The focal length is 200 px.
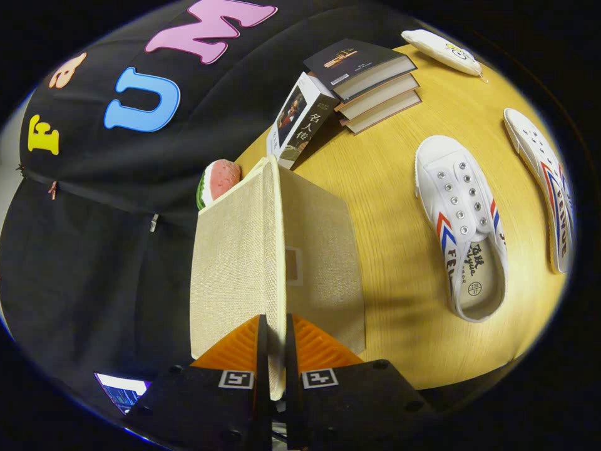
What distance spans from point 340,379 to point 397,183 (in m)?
0.301

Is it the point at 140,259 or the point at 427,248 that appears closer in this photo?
the point at 427,248

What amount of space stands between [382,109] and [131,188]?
117.7 cm

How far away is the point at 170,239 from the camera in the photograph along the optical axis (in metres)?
1.031

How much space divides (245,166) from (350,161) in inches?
19.52

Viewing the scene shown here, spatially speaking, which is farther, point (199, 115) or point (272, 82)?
point (199, 115)

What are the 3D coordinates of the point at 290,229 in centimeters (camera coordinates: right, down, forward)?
(-0.9, 0.4, 19.3)

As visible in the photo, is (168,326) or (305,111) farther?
(168,326)

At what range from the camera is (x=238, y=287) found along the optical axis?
183 millimetres

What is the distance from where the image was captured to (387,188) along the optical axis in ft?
0.981

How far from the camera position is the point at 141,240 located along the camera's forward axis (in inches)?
35.38

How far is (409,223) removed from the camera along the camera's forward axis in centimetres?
26.0

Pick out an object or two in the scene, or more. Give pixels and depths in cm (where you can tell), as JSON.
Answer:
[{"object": "watermelon-slice toy", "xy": [217, 182], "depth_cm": 57.9}, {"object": "boxed book", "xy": [298, 122], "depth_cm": 34.7}, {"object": "wooden table", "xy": [392, 170], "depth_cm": 29.9}, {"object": "white pouch", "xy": [442, 49]}, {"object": "box", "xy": [326, 250], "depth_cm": 23.1}]

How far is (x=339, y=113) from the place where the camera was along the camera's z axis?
0.335 m

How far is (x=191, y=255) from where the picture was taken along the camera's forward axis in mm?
1072

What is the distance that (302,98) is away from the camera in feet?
1.117

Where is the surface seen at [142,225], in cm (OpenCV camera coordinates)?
(-91.0, -0.9, 93.7)

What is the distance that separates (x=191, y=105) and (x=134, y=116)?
0.258 meters
